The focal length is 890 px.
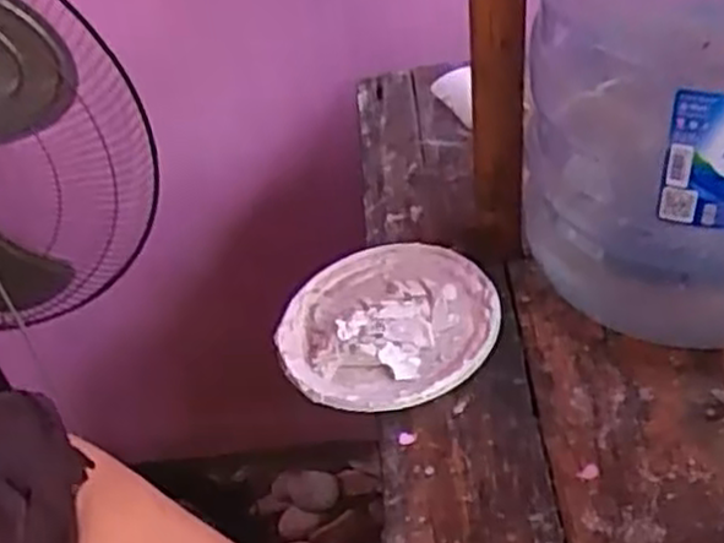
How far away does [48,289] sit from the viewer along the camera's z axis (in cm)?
99.5

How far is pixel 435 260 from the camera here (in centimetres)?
75.1

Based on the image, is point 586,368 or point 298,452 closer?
point 586,368

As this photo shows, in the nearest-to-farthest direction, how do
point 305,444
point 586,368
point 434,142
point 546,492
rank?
point 546,492
point 586,368
point 434,142
point 305,444

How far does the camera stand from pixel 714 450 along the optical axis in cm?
59.4

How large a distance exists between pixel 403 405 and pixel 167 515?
0.33m

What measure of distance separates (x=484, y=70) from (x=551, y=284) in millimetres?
174

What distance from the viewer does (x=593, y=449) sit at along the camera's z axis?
607 mm

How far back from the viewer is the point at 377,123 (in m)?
0.92

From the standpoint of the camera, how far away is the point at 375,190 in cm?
84.6

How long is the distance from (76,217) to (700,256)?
64.6 cm

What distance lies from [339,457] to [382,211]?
692 millimetres

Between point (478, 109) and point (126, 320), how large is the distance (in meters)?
0.82

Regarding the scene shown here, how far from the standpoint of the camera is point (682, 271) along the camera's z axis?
593mm

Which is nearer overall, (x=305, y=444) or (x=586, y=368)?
(x=586, y=368)

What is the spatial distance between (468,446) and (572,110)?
0.854 feet

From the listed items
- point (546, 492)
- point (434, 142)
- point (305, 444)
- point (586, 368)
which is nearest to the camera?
point (546, 492)

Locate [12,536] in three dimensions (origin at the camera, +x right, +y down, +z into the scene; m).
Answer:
(-0.115, 0.088, 0.292)

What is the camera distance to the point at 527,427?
0.63 meters

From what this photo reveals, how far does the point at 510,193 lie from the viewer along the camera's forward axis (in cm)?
71.5

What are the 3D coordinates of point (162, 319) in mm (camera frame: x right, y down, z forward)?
(-297, 78, 1373)

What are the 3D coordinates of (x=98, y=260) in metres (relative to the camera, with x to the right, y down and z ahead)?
(-0.285, -0.006, 1.012)
